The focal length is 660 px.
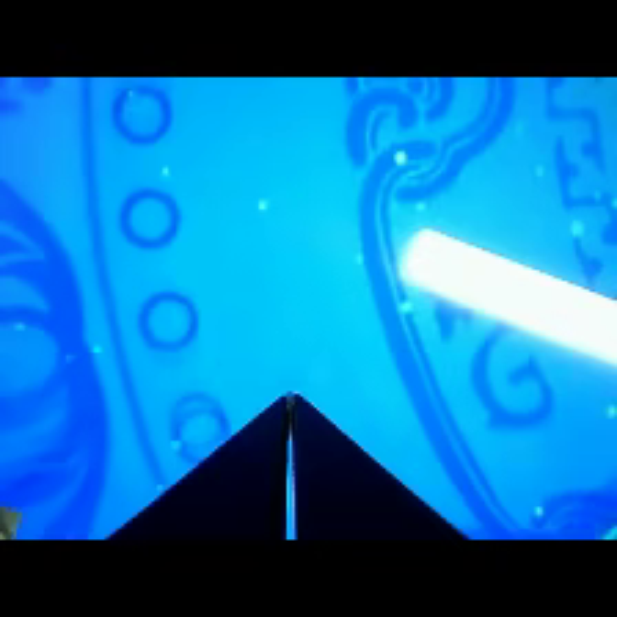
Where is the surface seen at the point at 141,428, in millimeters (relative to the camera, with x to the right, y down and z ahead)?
(-91, 68, 414)

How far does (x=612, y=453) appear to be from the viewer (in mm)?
425

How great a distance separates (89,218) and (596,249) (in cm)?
32.4

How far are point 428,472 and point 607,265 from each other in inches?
6.97

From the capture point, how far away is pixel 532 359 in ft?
1.39

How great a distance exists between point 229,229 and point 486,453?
21.6 cm

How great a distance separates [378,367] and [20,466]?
0.23 meters

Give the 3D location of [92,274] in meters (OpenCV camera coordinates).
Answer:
(-0.122, -0.028, 0.413)

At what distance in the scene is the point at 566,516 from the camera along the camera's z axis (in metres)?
0.42

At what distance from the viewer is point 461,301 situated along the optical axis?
1.390 feet

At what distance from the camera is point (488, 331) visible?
424 mm

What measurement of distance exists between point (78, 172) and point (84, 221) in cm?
3.1

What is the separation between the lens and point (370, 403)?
42.0 cm

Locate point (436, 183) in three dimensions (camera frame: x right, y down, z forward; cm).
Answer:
(9.5, -8.7, 42.4)

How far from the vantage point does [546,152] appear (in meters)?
0.43

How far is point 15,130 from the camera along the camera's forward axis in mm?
412

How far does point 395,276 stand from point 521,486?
15.7cm

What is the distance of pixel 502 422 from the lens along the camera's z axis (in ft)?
1.39
